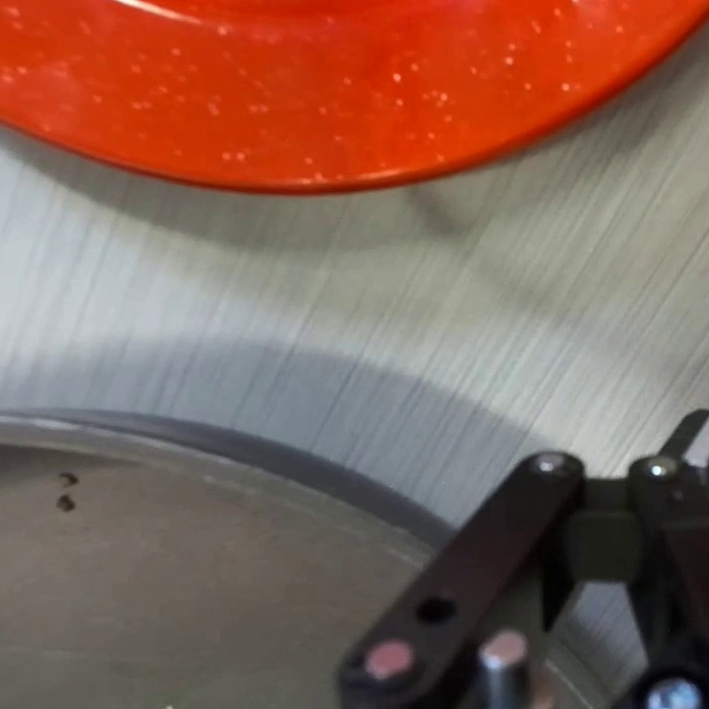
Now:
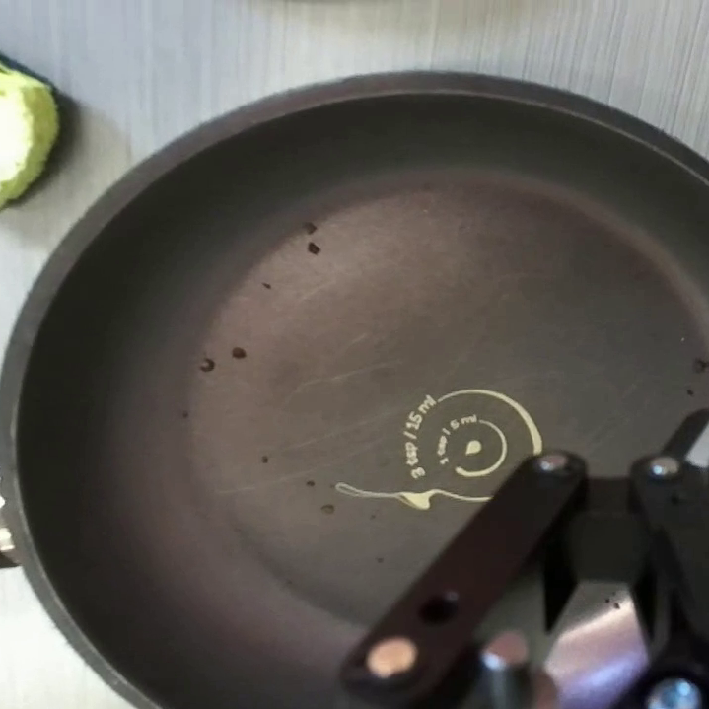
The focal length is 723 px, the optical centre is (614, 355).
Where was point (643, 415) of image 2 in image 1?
out of view
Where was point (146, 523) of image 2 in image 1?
out of view
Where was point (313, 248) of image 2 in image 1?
[70, 507]
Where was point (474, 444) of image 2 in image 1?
out of view
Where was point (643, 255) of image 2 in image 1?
hidden
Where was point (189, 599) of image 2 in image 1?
out of view
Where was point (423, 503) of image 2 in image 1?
out of view
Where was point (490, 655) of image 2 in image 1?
on the gripper
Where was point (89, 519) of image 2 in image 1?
out of view
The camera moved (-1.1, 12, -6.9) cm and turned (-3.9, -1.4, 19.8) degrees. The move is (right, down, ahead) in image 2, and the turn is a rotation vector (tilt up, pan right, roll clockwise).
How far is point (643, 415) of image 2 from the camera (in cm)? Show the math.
Match in image 1: out of view, so can't triangulate
Estimated depth ~ 33.5 cm
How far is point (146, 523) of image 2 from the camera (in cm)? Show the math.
Match in image 1: out of view, so can't triangulate
Estimated depth ~ 30.1 cm
